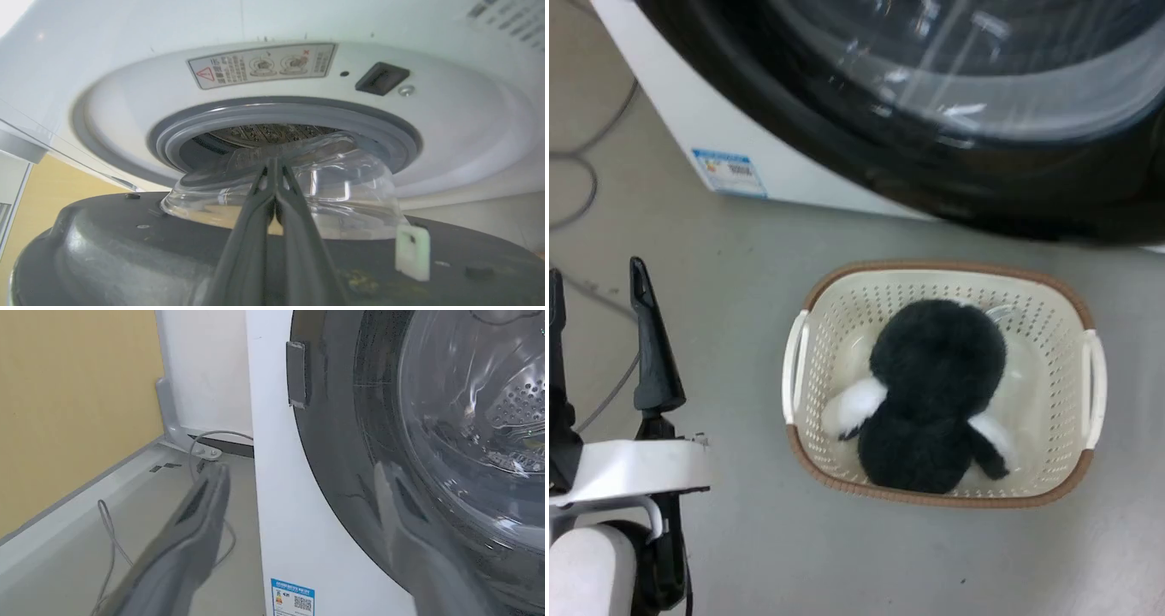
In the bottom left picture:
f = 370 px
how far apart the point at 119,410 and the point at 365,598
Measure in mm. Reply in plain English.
A straight line from the point at 119,410 to the point at 365,598 would be 770 mm long.
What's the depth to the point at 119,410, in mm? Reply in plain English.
Measured from the camera, the point at 119,410 is 972 mm away.
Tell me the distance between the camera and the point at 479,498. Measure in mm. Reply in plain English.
From the viewpoint of this photo, the point at 479,498 is 376 mm away.
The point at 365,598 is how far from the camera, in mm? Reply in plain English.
From the viewpoint of this photo, the point at 365,598 is 496 mm away.
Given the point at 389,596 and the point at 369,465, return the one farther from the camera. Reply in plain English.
Between the point at 389,596 and the point at 369,465, the object deeper in the scene is the point at 389,596.
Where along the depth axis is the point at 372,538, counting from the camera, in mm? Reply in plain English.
The estimated depth of the point at 372,538 from the camera is 393 mm.
